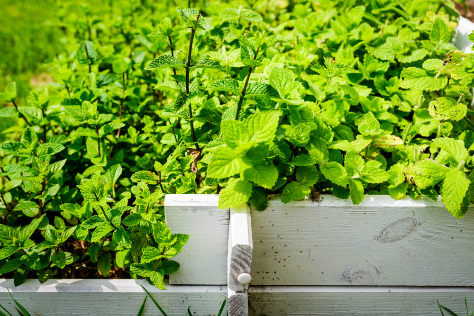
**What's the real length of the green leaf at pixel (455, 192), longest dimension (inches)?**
Approximately 2.6in

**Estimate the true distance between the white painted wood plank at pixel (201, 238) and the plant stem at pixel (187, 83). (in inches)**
Approximately 9.2in

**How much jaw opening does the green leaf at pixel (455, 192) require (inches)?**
Approximately 1.4in

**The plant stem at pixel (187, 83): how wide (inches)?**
Approximately 0.2in

